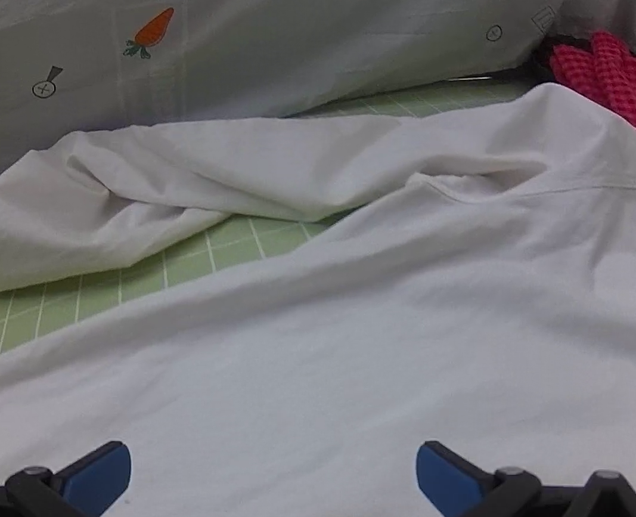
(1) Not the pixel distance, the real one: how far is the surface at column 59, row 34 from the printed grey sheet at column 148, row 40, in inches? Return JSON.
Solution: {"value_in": 4.0}
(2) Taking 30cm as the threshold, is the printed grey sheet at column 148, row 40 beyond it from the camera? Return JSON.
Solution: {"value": true}
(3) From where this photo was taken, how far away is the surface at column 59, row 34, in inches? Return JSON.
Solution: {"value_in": 14.9}
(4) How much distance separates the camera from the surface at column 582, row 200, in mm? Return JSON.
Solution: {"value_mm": 305}
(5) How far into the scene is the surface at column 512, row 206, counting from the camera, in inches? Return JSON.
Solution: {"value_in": 12.2}
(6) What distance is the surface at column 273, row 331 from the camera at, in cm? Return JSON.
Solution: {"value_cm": 27.2}
